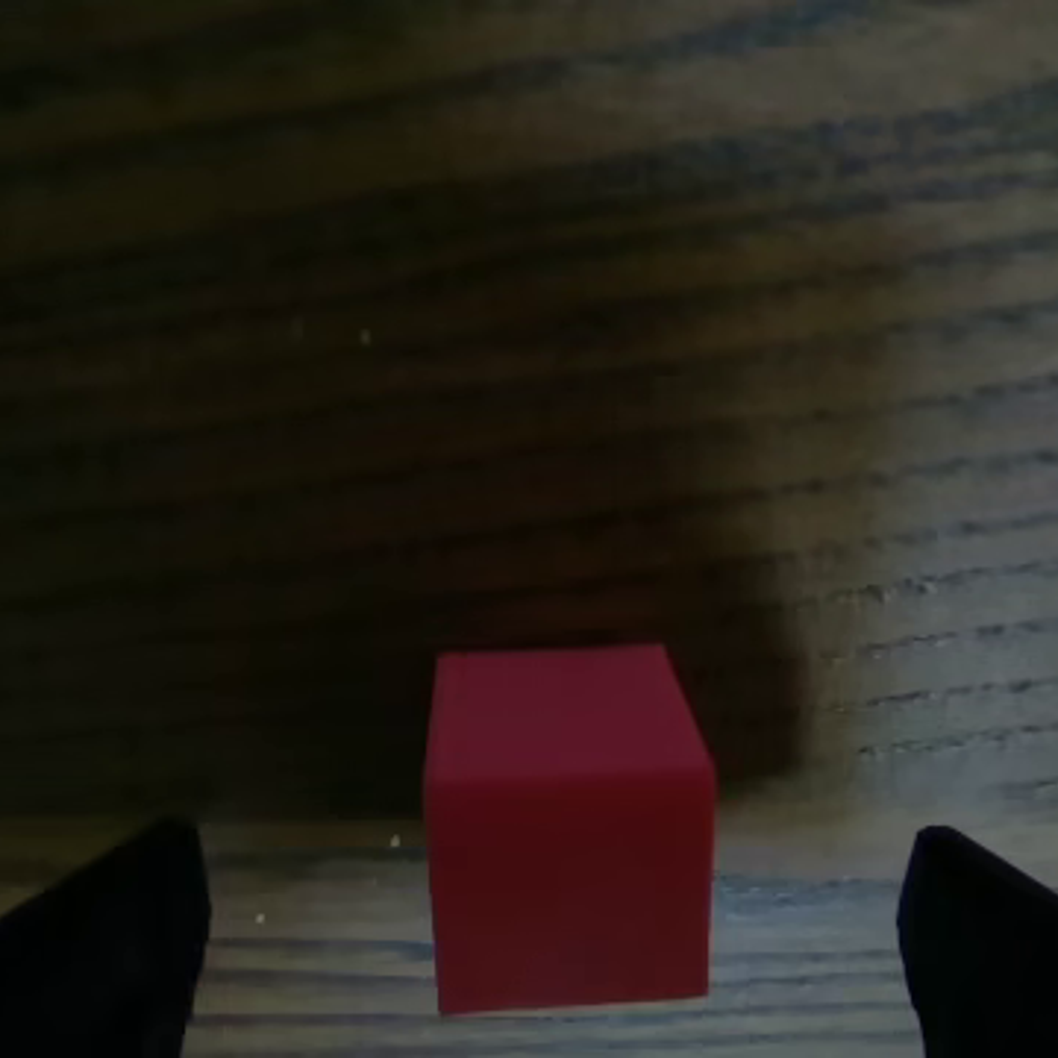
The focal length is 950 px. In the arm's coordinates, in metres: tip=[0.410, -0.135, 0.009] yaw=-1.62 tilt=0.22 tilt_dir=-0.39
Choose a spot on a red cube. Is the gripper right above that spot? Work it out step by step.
Red cube: at (571, 789)
Where the gripper would land: (544, 882)
Gap right in the picture ≈ 0.001 m
Gap up in the picture ≈ 0.016 m
Picture right, in the arm's axes = (cos(yaw), sin(yaw)) = (cos(-1.62), sin(-1.62)) = (-0.049, -0.999)
Picture up, in the arm's axes = (-sin(yaw), cos(yaw)) = (0.999, -0.049)
Move = gap right × picture right + gap up × picture up = 0.001 × (-0.049, -0.999) + 0.016 × (0.999, -0.049) = (0.016, -0.002) m
Target = tip + move = (0.410, -0.135) + (0.016, -0.002) = (0.426, -0.137) m
Distance to move = √(0.016² + (-0.002)²) = 0.016 m
Lined up (within 0.02 m)? 0.016 < 0.02, so yes
